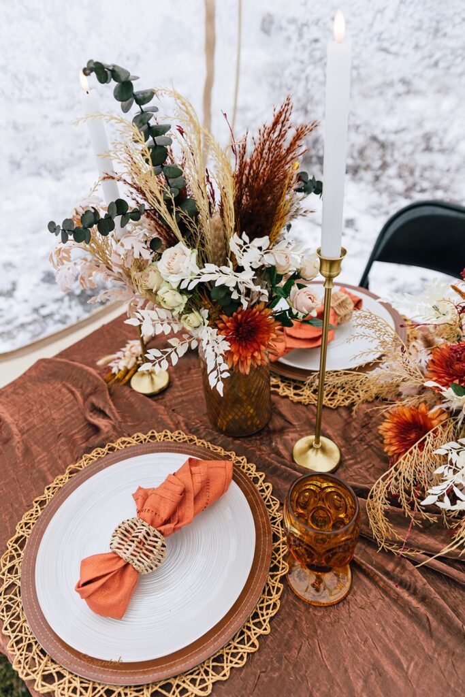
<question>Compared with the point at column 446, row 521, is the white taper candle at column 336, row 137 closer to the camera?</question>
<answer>yes</answer>
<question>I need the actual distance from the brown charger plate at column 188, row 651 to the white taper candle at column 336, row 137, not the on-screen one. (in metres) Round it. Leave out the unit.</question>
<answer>0.57</answer>
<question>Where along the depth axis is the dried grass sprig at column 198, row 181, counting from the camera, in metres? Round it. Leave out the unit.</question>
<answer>0.78</answer>
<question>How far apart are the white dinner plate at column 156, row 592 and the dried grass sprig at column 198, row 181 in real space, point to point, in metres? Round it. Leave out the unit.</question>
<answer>0.48</answer>
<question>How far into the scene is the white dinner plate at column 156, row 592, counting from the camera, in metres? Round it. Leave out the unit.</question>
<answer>0.79</answer>
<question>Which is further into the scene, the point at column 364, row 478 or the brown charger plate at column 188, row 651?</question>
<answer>point at column 364, row 478</answer>
